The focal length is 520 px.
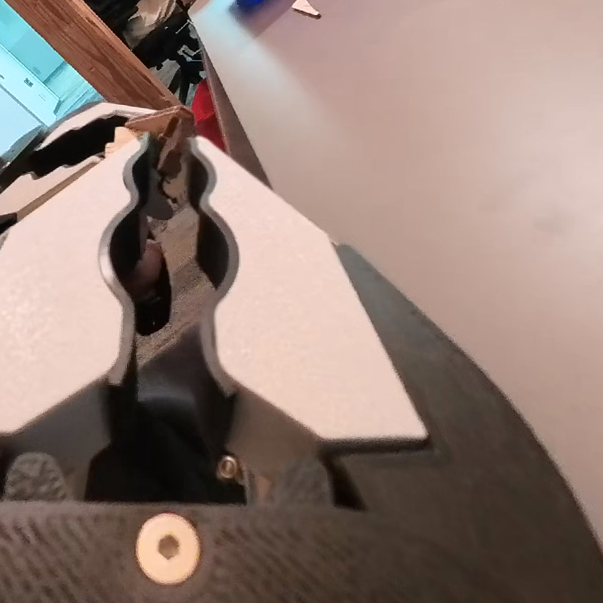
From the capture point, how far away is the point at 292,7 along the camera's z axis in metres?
0.378

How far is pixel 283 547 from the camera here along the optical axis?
5.7cm

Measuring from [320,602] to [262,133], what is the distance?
269 millimetres

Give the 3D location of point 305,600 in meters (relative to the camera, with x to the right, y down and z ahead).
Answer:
(-0.001, 0.025, 0.055)

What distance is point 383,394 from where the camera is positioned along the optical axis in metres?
0.077

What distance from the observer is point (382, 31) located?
276 millimetres

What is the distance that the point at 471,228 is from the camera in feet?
0.566

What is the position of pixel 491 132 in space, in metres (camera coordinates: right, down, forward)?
(0.062, -0.060, 0.190)

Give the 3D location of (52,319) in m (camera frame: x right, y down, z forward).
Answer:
(-0.037, 0.002, 0.074)

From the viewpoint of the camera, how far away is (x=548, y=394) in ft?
0.450

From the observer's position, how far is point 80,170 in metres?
0.174

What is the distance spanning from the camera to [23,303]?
75 millimetres

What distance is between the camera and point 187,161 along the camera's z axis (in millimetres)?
124
